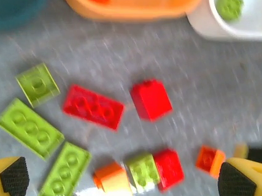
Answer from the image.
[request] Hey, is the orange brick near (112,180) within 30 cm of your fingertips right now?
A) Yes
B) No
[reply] A
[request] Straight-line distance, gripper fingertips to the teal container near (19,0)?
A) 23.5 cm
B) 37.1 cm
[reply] A
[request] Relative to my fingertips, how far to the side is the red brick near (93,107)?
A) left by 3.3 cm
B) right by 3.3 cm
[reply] A
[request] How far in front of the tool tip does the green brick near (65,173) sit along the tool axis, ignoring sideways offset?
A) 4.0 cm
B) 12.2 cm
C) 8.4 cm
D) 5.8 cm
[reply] B
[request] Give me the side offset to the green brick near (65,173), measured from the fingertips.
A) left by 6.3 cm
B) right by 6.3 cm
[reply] A
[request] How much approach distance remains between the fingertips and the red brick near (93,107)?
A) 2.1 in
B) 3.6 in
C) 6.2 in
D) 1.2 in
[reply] C
